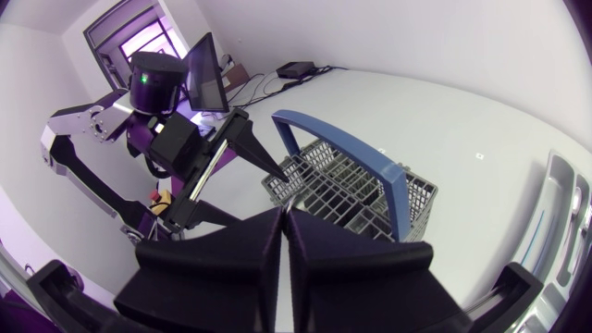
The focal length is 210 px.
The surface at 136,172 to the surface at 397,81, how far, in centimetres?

282.4 centimetres

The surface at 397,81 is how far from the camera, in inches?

25.2 inches

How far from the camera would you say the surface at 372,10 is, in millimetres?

565 millimetres

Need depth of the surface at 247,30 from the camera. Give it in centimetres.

147.1 centimetres

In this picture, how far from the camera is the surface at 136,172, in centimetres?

218.2 centimetres

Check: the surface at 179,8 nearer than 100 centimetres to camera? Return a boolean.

false

